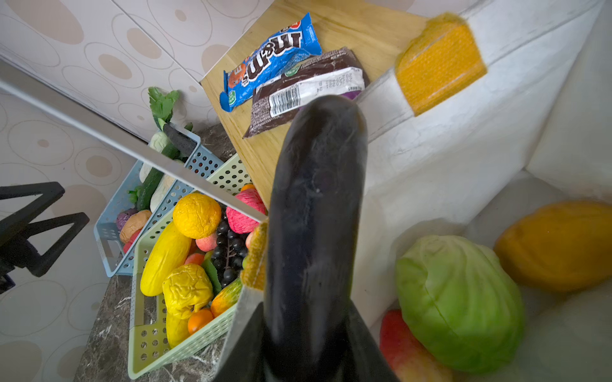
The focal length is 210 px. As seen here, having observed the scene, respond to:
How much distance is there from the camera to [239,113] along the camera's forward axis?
251 millimetres

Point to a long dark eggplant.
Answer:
(314, 215)

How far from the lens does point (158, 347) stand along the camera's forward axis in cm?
32.4

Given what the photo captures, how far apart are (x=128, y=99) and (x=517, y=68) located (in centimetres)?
74.1

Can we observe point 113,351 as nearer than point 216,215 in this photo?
No

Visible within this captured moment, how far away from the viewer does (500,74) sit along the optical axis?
10.3 cm

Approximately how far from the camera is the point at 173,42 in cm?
42.5

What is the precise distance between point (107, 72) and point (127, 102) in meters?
0.086

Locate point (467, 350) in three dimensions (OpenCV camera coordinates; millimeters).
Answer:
(116, 108, 153)

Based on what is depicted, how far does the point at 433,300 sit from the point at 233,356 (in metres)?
0.161

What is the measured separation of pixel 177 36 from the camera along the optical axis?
0.413 m

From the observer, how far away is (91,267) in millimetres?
568

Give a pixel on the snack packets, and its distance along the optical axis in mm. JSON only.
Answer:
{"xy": [272, 60], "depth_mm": 220}

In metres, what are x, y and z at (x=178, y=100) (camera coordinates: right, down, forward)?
(-0.327, -0.214, 0.550)

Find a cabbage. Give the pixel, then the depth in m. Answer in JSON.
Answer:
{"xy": [456, 304], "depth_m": 0.156}

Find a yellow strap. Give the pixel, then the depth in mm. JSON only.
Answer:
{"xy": [255, 257], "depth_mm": 103}

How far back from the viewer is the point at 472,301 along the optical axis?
0.503ft

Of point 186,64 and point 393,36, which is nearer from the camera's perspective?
point 393,36

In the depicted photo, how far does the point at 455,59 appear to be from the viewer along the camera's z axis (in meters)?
0.101

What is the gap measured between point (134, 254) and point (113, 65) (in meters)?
0.393

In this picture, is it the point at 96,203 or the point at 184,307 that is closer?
the point at 184,307

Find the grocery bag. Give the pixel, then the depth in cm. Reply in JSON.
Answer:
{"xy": [431, 159], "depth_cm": 13.4}
